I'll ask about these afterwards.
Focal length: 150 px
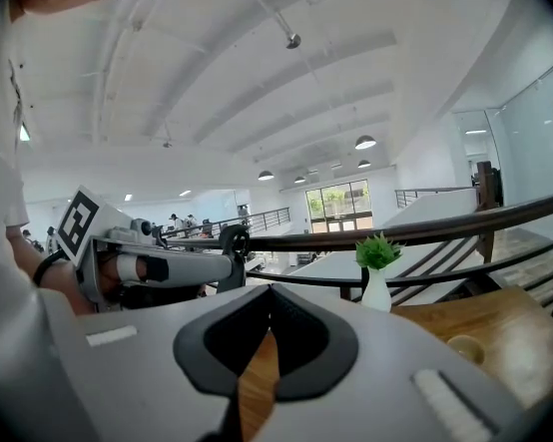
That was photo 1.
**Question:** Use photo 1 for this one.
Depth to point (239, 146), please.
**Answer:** 4.74 m.

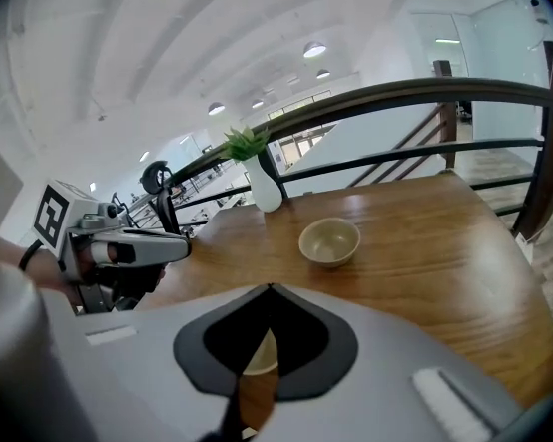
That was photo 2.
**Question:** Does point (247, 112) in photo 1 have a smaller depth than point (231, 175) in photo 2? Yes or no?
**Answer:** Yes.

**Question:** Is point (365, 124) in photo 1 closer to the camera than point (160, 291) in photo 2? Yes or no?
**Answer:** No.

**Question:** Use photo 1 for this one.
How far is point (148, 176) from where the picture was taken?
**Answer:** 3.47 m.

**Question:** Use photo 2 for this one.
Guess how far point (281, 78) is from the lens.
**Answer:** 4.44 m.

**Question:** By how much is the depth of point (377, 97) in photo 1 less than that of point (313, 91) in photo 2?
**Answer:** 1.90 m.

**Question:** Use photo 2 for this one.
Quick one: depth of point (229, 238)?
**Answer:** 0.52 m.

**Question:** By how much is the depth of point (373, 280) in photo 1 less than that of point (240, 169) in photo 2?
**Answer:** 5.57 m.

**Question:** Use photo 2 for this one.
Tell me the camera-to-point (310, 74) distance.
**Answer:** 4.21 m.

